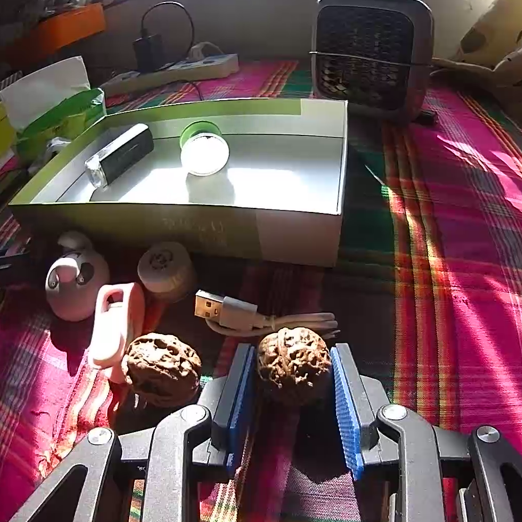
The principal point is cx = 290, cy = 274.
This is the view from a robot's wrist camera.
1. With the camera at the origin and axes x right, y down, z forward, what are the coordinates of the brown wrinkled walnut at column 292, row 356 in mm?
(1, 29, 107)
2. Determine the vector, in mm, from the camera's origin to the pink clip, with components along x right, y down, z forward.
(-79, 14, 131)
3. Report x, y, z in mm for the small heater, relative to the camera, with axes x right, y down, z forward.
(74, -207, 212)
